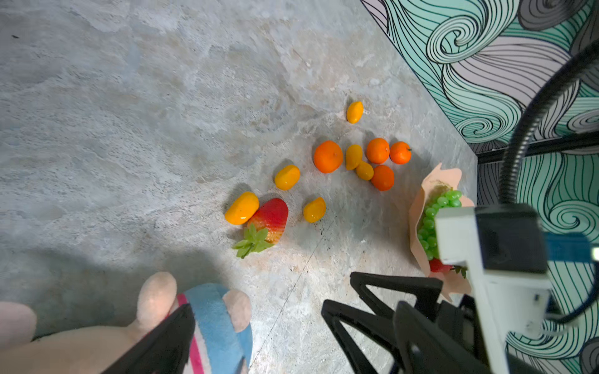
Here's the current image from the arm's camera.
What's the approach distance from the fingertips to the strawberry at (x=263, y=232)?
approximately 0.115 meters
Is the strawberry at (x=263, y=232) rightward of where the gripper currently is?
no
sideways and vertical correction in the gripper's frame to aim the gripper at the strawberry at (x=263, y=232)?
0.033 meters left, then 0.048 meters down
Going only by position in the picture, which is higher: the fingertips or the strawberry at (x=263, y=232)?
the strawberry at (x=263, y=232)
